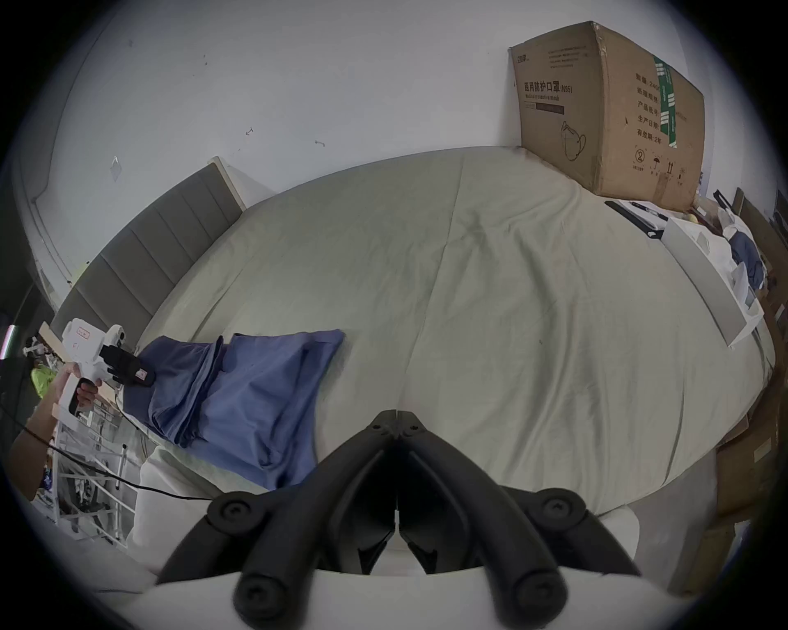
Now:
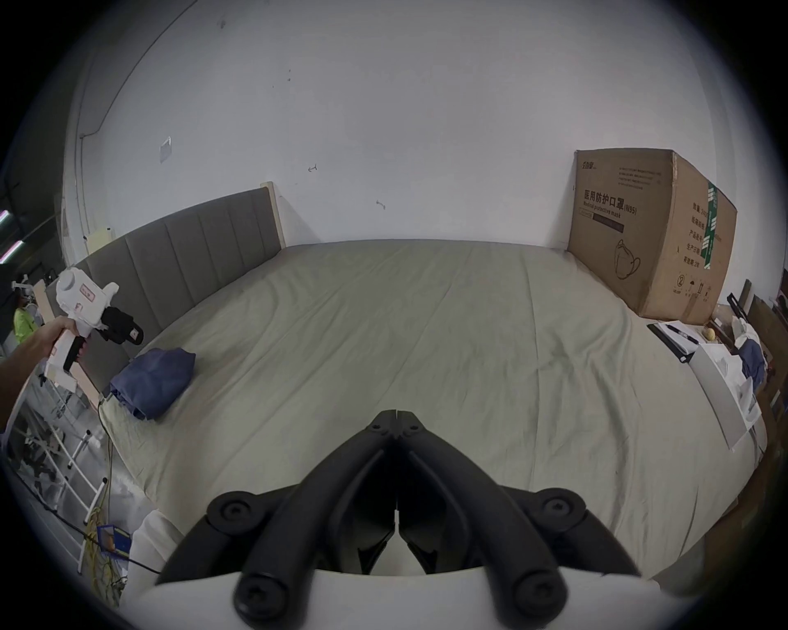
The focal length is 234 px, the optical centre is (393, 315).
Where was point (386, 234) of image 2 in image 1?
[333, 169]
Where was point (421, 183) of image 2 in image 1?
[352, 113]
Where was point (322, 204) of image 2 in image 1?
[267, 160]
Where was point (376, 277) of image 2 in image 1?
[314, 207]
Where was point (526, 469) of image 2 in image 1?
[413, 334]
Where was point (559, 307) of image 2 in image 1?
[489, 191]
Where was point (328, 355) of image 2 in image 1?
[264, 278]
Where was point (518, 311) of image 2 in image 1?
[440, 200]
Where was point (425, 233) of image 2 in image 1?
[369, 158]
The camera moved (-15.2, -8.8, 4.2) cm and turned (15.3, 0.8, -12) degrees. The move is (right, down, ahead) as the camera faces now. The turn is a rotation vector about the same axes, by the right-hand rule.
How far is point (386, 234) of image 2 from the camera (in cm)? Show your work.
Match in image 1: (333, 169)
Lens distortion: too large to triangulate
Depth by eye ≈ 110.2 cm
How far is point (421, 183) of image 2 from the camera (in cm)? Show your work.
Match in image 1: (352, 113)
Lens distortion: too large to triangulate
Depth by eye ≈ 94.0 cm
